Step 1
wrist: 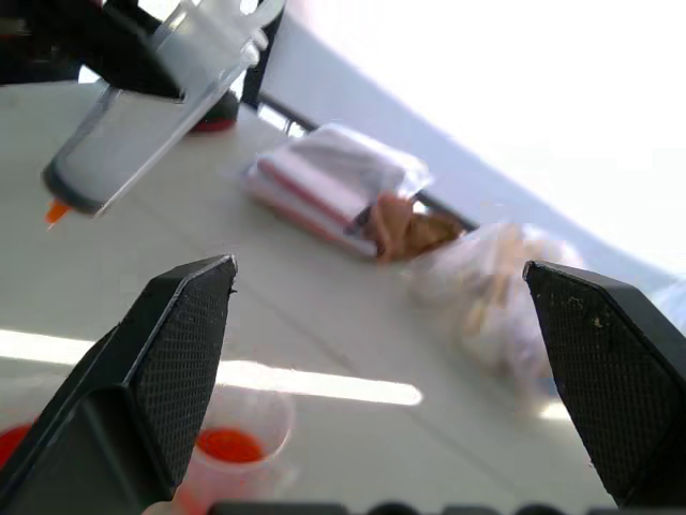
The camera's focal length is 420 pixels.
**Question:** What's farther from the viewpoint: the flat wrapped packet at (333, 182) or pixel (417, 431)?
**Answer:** flat wrapped packet at (333, 182)

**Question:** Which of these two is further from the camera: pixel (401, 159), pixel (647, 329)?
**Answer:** pixel (401, 159)

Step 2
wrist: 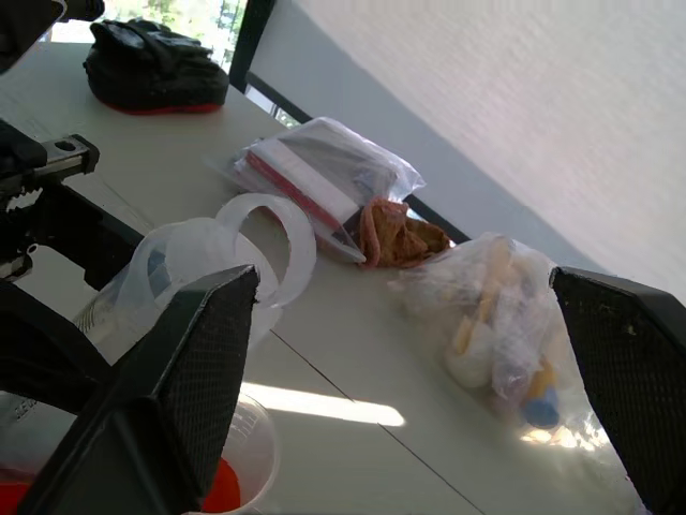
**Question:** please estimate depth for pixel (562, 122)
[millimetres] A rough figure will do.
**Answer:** 761

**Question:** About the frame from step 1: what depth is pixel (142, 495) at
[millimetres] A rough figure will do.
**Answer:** 62

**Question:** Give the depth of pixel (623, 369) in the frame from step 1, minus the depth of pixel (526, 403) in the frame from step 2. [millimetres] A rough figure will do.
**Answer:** -382

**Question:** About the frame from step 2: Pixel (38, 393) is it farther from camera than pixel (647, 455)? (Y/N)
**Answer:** Y.

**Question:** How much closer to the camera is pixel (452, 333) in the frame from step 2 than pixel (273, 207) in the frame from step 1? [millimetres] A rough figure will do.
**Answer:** 153

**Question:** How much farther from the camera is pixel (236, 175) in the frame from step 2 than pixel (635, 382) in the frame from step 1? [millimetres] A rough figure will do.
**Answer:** 498

